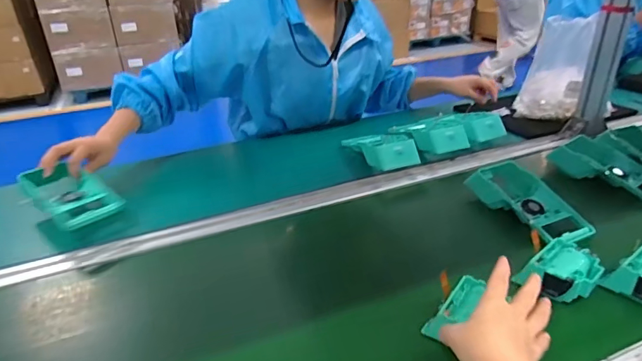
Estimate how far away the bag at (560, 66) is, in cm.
96.7
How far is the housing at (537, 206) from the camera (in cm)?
67.2
